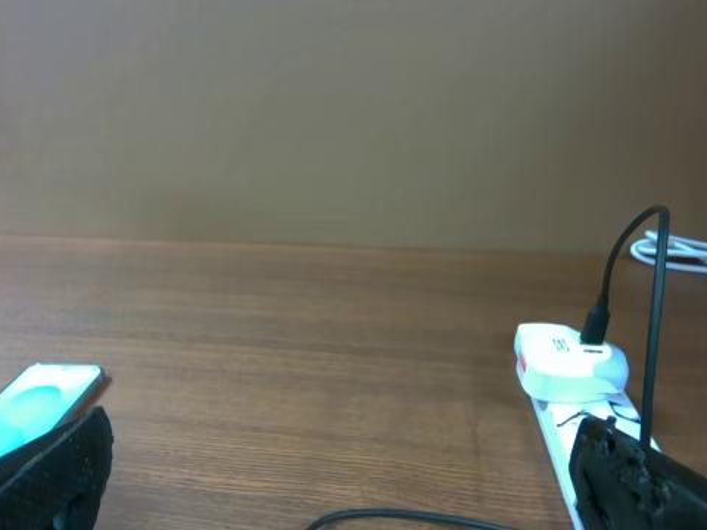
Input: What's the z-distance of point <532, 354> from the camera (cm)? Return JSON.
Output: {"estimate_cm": 34.2}
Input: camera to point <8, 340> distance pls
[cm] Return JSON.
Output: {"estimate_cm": 43.9}
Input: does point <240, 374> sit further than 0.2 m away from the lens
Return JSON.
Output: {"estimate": true}
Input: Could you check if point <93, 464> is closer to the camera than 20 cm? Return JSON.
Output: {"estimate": true}
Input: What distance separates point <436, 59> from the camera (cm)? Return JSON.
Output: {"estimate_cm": 53.5}
